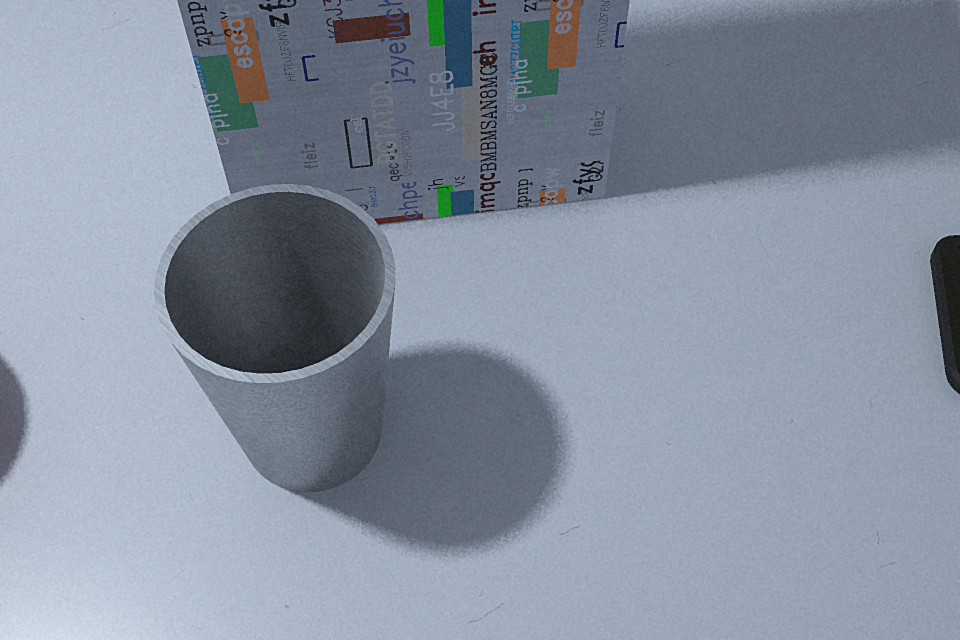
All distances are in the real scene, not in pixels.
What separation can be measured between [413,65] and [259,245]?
3.18 inches

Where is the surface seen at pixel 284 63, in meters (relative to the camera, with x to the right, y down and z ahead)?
(-0.064, -0.083, 0.409)

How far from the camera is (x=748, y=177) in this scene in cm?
50.1

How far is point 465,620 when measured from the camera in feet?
1.325

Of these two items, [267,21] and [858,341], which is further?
[858,341]

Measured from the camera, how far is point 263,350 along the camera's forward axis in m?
0.431

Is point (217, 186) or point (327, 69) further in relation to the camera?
point (217, 186)

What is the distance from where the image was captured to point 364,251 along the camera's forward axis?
0.383 metres

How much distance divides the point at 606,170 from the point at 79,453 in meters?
0.218

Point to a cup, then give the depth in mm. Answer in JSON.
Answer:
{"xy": [281, 315], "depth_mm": 423}

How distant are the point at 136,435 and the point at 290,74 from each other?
137 mm

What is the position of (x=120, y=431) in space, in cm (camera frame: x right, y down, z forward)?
(-12.6, 3.9, 44.1)

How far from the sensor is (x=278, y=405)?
1.177ft

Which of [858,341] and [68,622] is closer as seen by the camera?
[68,622]

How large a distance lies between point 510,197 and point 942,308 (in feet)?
0.541

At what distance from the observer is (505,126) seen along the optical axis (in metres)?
0.451

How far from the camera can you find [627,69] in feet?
1.747

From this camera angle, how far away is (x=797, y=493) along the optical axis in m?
0.427
